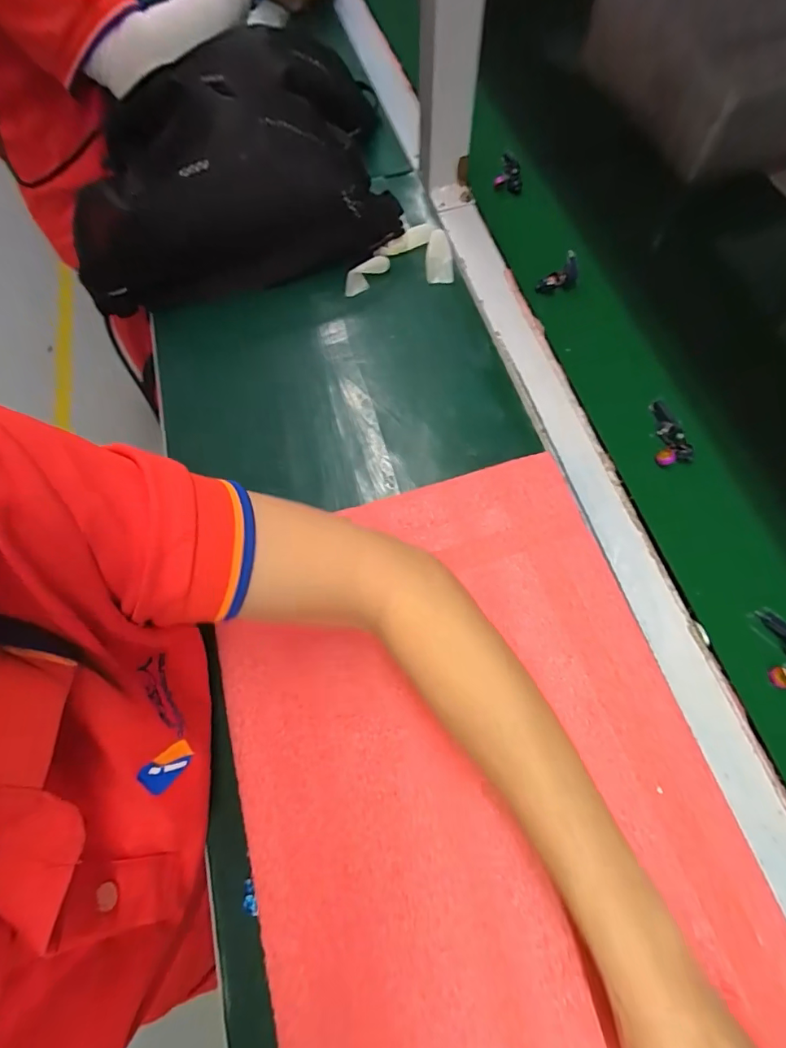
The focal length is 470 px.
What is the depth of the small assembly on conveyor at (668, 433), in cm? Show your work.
Endpoints: (658, 400), (665, 467)
Real size ≈ 5.3 cm
Size in the image = √((665 - 658)² + (467 - 400)²) = 67 px
Distance from the camera = focal length × real size / size in the image = 470 × 5.3 / 67 = 37.2 cm
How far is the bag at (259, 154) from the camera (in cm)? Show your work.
Endpoints: (75, 206), (376, 123)
Real size ≈ 30.7 cm
Size in the image = √((376 - 75)² + (206 - 123)²) = 312 px
Distance from the camera = focal length × real size / size in the image = 470 × 30.7 / 312 = 46.2 cm
